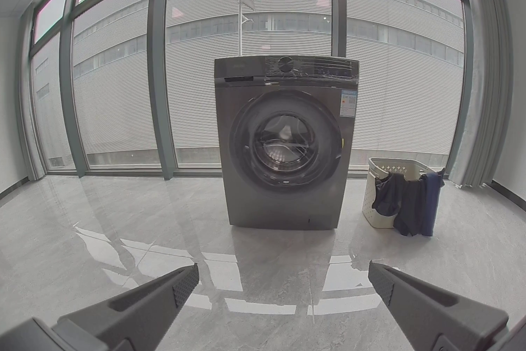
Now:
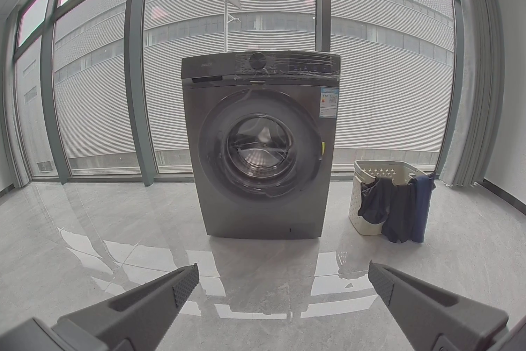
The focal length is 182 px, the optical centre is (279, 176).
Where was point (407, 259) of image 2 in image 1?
[417, 251]
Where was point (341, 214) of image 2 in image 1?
[355, 209]
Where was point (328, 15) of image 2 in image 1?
[344, 18]
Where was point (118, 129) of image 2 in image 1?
[138, 125]
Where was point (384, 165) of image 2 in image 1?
[396, 162]
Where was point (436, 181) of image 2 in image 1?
[445, 181]
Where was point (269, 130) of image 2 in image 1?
[291, 128]
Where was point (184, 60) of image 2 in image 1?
[217, 60]
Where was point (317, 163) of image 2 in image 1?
[336, 159]
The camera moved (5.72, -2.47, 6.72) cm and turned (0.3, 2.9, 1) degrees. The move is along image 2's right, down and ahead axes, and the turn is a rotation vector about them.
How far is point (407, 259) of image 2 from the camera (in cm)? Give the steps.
Same point in image 1: (417, 251)
Lens distortion: too large to triangulate
Depth ≈ 72.0 cm
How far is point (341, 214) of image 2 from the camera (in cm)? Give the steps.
Same point in image 1: (355, 209)
Lens distortion: small
Corrected for the turn = (355, 209) rotated by (-0.3, -2.9, -1) degrees = (345, 208)
Disparity in y = 208 − 214 = -6 px, too small to triangulate
Depth ≈ 108.7 cm
